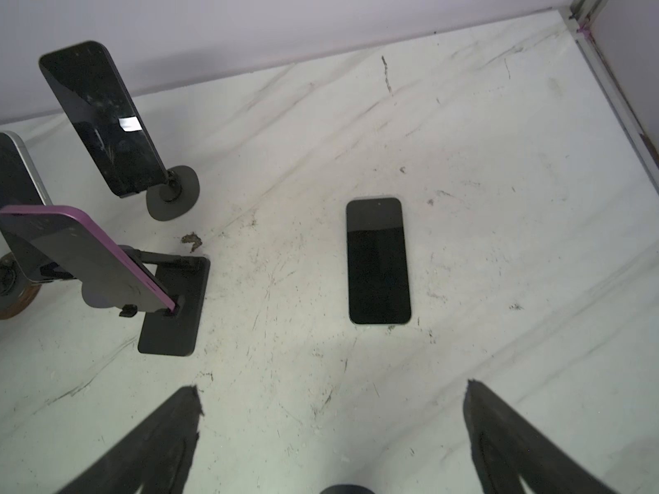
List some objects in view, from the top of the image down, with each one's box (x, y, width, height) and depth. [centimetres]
black smartphone: [39, 41, 129, 156], 29.4 cm
black phone stand: [146, 165, 54, 56], 40.5 cm
black smartphone: [346, 198, 65, 126], 32.2 cm
black phone stand: [120, 249, 90, 108], 35.9 cm

